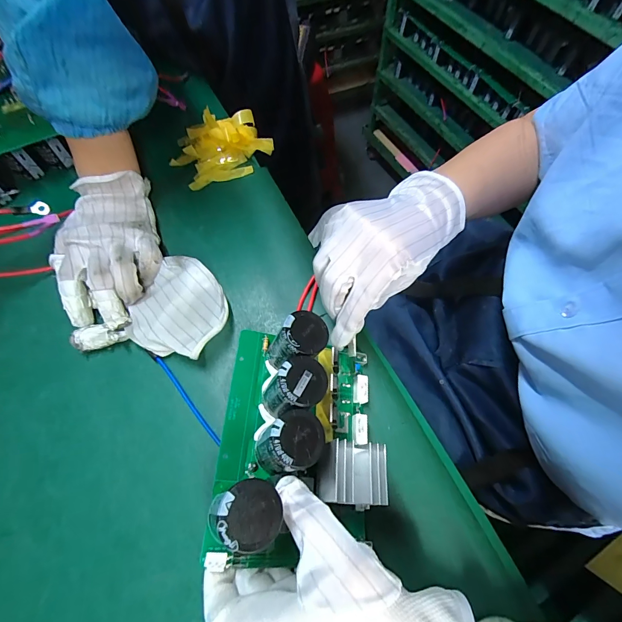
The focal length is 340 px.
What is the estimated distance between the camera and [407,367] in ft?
1.306

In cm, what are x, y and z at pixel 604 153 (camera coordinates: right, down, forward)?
(22.2, -11.9, 24.5)

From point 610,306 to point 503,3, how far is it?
0.949 meters

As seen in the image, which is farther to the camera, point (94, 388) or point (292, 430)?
point (94, 388)

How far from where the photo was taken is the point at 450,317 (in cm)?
43.1

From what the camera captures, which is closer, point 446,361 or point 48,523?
point 48,523

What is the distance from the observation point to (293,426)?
208 mm

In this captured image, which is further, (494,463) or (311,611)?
(494,463)

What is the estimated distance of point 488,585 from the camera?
0.771 feet

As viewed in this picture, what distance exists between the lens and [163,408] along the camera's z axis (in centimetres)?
30.0

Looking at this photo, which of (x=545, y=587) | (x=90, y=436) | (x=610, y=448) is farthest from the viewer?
(x=545, y=587)

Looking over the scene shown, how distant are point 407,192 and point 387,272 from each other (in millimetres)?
88

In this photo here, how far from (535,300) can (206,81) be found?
52.9 cm

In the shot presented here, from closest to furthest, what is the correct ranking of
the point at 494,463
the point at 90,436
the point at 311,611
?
the point at 311,611 → the point at 90,436 → the point at 494,463

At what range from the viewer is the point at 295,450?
20.2 centimetres

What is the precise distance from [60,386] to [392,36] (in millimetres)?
1229

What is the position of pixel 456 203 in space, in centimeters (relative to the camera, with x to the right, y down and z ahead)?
(12.2, -9.0, 27.6)

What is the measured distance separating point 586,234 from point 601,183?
0.043 metres

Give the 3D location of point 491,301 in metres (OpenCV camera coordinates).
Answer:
(0.205, -0.011, 0.371)

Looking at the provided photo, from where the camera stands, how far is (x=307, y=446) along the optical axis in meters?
0.205

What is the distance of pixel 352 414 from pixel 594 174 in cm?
26.8

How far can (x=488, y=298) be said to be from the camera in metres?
0.376

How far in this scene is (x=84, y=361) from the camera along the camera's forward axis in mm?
321
